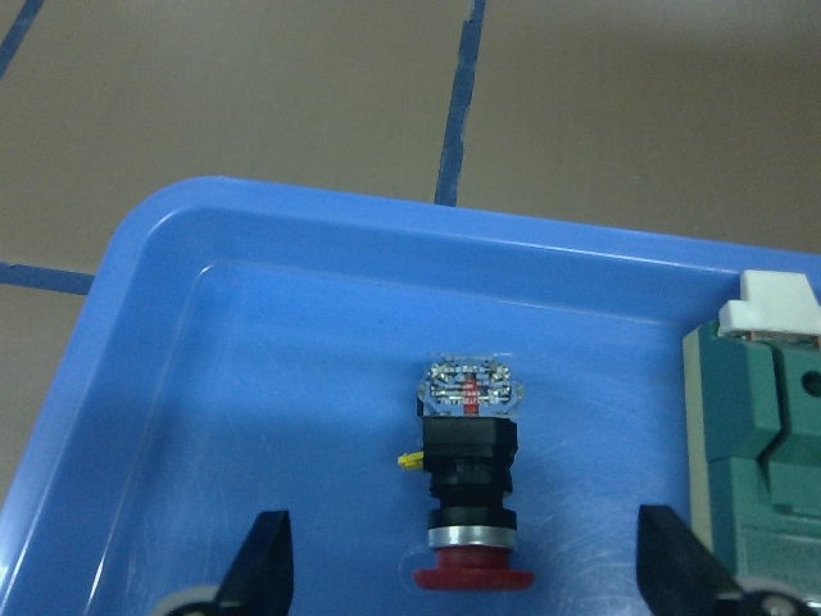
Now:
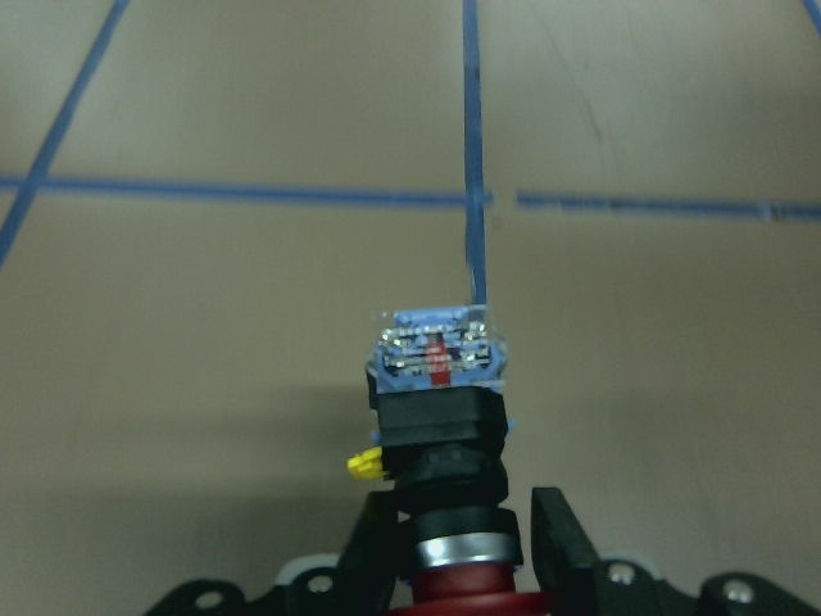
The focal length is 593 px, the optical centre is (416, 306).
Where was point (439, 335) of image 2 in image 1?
moved
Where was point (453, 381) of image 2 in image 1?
moved
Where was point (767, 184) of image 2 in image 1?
out of view
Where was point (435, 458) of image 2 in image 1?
moved
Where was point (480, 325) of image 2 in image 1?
moved
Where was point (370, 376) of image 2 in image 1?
moved
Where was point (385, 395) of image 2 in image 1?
moved
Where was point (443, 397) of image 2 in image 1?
moved
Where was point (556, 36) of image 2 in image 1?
out of view
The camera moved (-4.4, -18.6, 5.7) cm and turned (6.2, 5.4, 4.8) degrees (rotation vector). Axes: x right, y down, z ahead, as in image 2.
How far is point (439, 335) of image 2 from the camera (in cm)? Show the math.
Same point in image 1: it moved, so can't triangulate
Estimated depth ≈ 17.8 cm
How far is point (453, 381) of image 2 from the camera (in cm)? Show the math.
Same point in image 1: it moved, so can't triangulate
Estimated depth ≈ 16.9 cm
